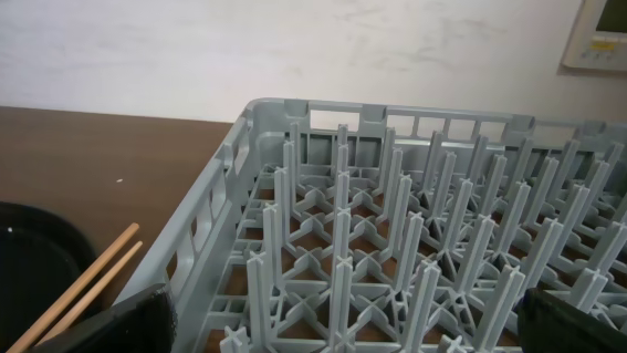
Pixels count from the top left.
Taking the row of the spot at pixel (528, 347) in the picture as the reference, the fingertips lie above it.
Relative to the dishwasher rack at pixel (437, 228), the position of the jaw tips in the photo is lower.
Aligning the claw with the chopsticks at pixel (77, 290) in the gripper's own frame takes 20.0 cm to the left and 11.9 cm down.
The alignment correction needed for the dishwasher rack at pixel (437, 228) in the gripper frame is 9.5 cm to the right and 14.0 cm down.
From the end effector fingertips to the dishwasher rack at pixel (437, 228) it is 30.2 cm.
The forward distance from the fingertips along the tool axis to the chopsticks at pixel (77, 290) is 13.2 cm.
